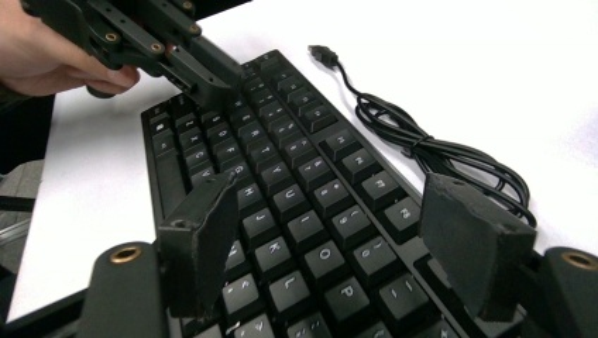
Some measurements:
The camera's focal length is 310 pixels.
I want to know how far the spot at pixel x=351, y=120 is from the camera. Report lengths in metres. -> 0.215 metres
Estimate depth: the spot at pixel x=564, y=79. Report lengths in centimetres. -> 20.1 centimetres
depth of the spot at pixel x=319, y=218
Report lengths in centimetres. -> 15.2 centimetres
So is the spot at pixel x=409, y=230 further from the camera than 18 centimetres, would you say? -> no
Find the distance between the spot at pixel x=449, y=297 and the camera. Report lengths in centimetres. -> 11.2 centimetres
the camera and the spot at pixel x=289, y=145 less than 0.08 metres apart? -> no
